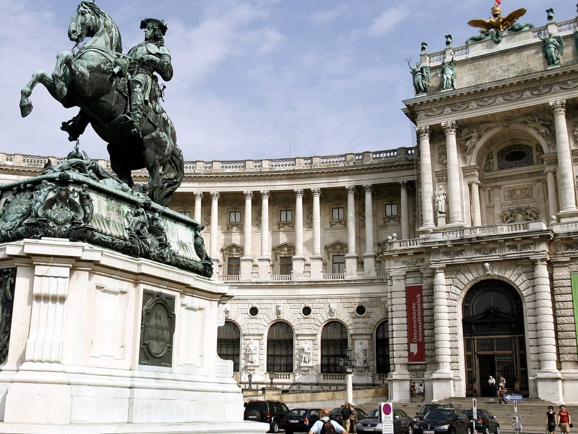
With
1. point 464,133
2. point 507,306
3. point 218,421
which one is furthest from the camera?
point 464,133

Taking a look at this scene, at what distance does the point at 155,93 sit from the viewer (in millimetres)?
14713

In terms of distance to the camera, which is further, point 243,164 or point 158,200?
point 243,164

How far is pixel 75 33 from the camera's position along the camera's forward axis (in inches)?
535

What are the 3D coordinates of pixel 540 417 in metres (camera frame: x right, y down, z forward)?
(12.81, 10.26, 38.00)

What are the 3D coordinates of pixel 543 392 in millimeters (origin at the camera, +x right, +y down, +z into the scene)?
(13940, 9619, 40804)

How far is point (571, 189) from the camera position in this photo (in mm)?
46052

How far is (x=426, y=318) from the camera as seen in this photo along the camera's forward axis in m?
45.9

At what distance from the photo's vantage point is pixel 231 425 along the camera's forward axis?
13.8m

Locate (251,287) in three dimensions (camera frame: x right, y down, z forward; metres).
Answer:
(-2.95, 5.48, 56.01)

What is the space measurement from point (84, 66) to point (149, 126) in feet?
6.44

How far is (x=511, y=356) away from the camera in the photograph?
1726 inches

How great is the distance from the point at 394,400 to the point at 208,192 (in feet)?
77.0

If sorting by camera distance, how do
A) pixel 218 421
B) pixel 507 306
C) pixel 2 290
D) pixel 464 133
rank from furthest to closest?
pixel 464 133 → pixel 507 306 → pixel 218 421 → pixel 2 290

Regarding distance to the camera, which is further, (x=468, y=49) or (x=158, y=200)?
(x=468, y=49)

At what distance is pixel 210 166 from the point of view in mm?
60148

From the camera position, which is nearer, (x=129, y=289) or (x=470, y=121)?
(x=129, y=289)

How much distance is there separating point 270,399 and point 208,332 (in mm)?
27896

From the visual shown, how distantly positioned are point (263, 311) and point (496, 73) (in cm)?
2399

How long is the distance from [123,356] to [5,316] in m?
2.06

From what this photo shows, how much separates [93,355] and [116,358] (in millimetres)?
524

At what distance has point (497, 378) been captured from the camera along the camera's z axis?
4401cm

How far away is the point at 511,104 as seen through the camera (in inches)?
1945
